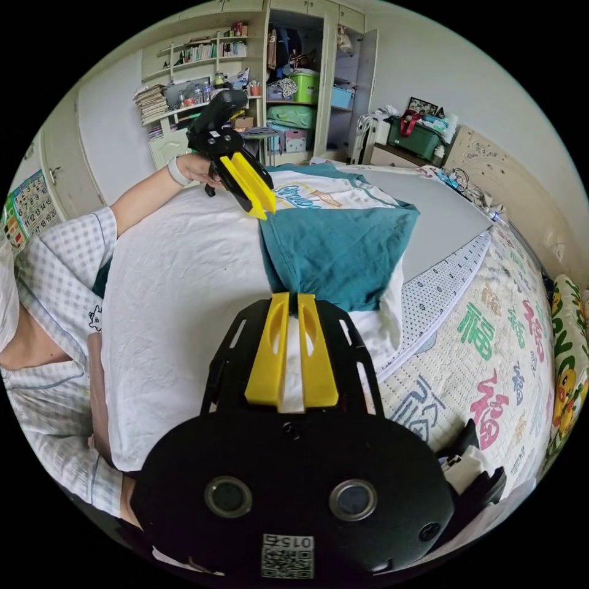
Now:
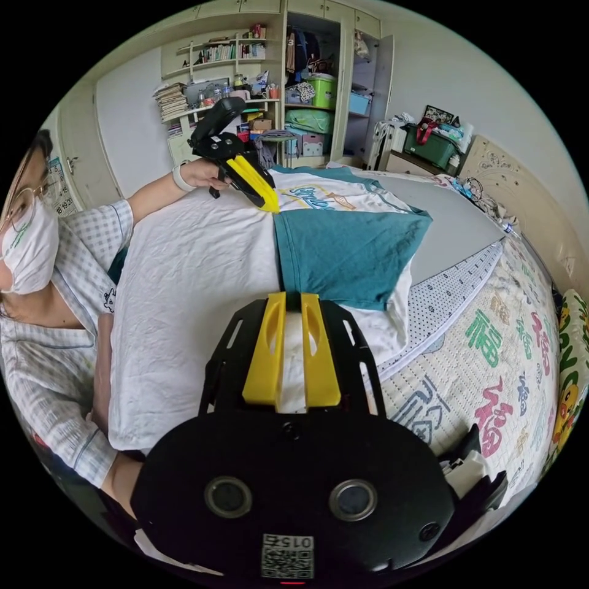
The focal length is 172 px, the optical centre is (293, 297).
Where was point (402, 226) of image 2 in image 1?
[390, 221]
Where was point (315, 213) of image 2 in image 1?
[301, 212]
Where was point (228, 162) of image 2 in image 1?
moved
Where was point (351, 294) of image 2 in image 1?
[344, 297]
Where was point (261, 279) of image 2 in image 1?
[247, 290]
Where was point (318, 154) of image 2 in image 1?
[301, 150]
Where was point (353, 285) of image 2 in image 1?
[345, 287]
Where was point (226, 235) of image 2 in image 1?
[209, 242]
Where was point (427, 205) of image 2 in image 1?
[414, 197]
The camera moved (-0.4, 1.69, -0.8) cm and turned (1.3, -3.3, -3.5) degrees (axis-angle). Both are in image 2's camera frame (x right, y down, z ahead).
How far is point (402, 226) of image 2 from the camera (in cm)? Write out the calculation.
Same point in image 1: (390, 221)
Lens distortion: too large to triangulate
Depth ≈ 37.3 cm
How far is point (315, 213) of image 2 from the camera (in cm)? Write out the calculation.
Same point in image 1: (301, 212)
Lens distortion: small
Corrected for the turn = (301, 212) rotated by (-1.3, 3.3, 3.5) degrees = (316, 217)
Disparity in y = 217 - 213 = 4 px, too small to triangulate
Depth ≈ 37.5 cm
